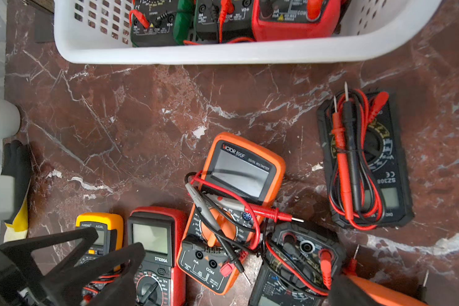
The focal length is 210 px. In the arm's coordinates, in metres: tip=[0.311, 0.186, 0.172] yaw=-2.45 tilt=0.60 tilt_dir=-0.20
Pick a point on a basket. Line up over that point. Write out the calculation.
Basket: pixel (393, 7)
Going straight down, the gripper lands at: (279, 222)
Gap right in the image: about 0.079 m
Gap up in the image: about 0.147 m
Image right, in the arm's axes = (cos(yaw), sin(yaw)) = (cos(-2.45), sin(-2.45)) = (-0.770, -0.638)
Image up, in the arm's axes = (-sin(yaw), cos(yaw)) = (0.638, -0.770)
Move = gap right * image right + gap up * image up = 0.079 * (-0.770, -0.638) + 0.147 * (0.638, -0.770) = (0.033, -0.164) m
Goal = tip + move = (0.311, 0.186) + (0.033, -0.164) = (0.344, 0.022) m
Distance to move = sqrt(0.033^2 + (-0.164)^2) = 0.167 m
Lined up to begin with (within 0.02 m)? 0.167 >= 0.02, so no
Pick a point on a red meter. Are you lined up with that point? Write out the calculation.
Red meter: pixel (156, 225)
Going straight down, the gripper lands at: (279, 222)
Gap right in the image: about -0.165 m
Gap up in the image: about -0.025 m
Image right, in the arm's axes = (cos(yaw), sin(yaw)) = (cos(-2.45), sin(-2.45)) = (-0.770, -0.638)
Image up, in the arm's axes = (-sin(yaw), cos(yaw)) = (0.638, -0.770)
Move = gap right * image right + gap up * image up = -0.165 * (-0.770, -0.638) + (-0.025) * (0.638, -0.770) = (0.111, 0.125) m
Goal = tip + move = (0.311, 0.186) + (0.111, 0.125) = (0.422, 0.311) m
Distance to move = sqrt(0.111^2 + 0.125^2) = 0.167 m
Lined up (within 0.02 m)? 0.167 >= 0.02, so no
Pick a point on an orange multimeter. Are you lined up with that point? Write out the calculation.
Orange multimeter: pixel (242, 167)
Going straight down, the gripper lands at: (279, 222)
Gap right in the image: about -0.037 m
Gap up in the image: about 0.049 m
Image right, in the arm's axes = (cos(yaw), sin(yaw)) = (cos(-2.45), sin(-2.45)) = (-0.770, -0.638)
Image up, in the arm's axes = (-sin(yaw), cos(yaw)) = (0.638, -0.770)
Move = gap right * image right + gap up * image up = -0.037 * (-0.770, -0.638) + 0.049 * (0.638, -0.770) = (0.060, -0.014) m
Goal = tip + move = (0.311, 0.186) + (0.060, -0.014) = (0.371, 0.172) m
Distance to move = sqrt(0.060^2 + (-0.014)^2) = 0.062 m
Lined up (within 0.02 m)? 0.062 >= 0.02, so no
